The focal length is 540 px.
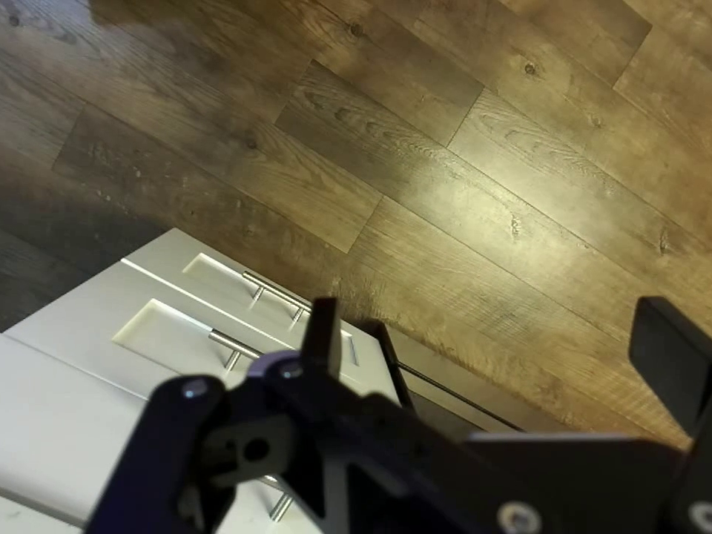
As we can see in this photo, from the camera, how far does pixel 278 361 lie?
0.118 m

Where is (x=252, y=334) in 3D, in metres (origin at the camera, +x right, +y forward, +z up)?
(-0.160, 0.859, -0.105)

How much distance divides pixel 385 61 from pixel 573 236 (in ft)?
2.031

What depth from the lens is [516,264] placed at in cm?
132.8

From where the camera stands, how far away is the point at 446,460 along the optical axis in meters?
0.082

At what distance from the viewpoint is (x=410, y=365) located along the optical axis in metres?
1.150

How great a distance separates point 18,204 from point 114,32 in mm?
415

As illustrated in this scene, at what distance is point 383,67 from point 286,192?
13.86 inches

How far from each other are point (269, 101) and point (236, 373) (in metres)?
0.723

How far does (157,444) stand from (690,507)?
81 millimetres

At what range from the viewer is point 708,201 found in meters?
1.316

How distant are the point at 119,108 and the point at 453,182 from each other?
74.3 centimetres

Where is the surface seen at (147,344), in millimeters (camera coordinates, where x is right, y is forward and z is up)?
(-232, 625, -87)

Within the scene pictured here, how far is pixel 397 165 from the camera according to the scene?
4.118ft

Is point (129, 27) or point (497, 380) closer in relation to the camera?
point (129, 27)

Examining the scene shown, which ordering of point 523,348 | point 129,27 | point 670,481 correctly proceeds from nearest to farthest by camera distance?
point 670,481 < point 129,27 < point 523,348

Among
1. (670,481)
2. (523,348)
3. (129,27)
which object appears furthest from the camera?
(523,348)

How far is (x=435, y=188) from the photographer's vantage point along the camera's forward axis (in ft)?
4.177

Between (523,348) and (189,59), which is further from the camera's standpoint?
(523,348)

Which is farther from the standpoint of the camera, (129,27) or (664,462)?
(129,27)

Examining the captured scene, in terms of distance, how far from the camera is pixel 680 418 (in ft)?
0.430

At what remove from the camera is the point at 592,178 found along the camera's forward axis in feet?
4.225

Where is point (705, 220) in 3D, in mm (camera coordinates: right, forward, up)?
(885, 1328, 117)
